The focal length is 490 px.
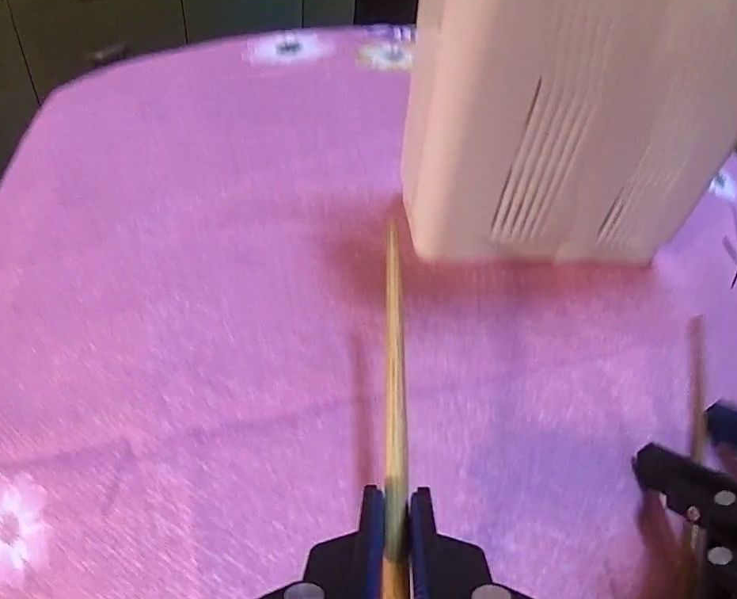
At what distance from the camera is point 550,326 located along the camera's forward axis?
0.200 m

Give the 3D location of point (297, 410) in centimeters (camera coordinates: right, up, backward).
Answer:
(-2.6, -3.9, -17.0)

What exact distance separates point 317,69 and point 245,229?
0.595ft

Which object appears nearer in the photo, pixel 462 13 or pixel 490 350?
pixel 462 13

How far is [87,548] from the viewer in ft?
0.433

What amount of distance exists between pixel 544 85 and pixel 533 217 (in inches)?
2.52

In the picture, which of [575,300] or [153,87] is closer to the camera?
[575,300]

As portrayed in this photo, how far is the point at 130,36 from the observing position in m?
1.135

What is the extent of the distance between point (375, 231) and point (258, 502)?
0.435 ft

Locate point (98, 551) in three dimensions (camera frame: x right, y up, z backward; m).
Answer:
(-0.095, -0.081, -0.132)

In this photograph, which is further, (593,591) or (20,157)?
(20,157)

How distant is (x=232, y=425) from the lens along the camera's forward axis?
0.165 meters

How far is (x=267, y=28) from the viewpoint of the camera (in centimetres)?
142.3

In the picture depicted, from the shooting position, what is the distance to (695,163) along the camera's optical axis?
0.169 m

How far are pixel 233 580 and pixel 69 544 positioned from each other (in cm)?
6.4

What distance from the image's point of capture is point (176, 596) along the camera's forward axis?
0.413ft

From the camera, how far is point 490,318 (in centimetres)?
20.1

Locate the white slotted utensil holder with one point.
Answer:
(566, 101)

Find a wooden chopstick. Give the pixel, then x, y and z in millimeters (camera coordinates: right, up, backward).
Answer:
[394, 371], at (8, -23, -156)
